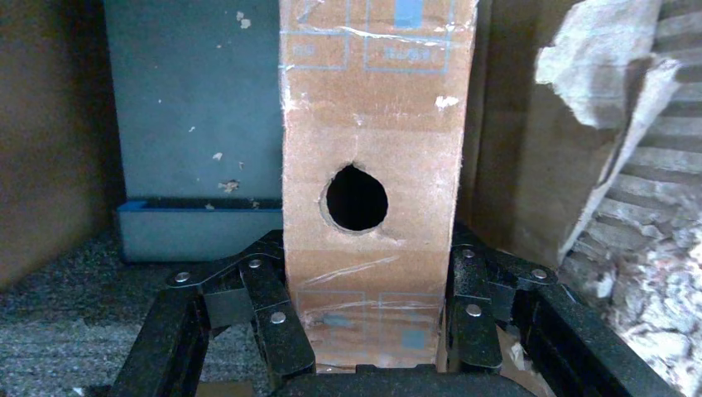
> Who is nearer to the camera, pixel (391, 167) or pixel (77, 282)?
pixel (391, 167)
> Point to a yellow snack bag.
I don't see a yellow snack bag.
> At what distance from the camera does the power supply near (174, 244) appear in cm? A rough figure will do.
No power supply in view, so I can't say.
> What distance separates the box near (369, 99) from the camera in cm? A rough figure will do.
10 cm
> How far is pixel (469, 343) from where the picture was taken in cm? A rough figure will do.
8 cm
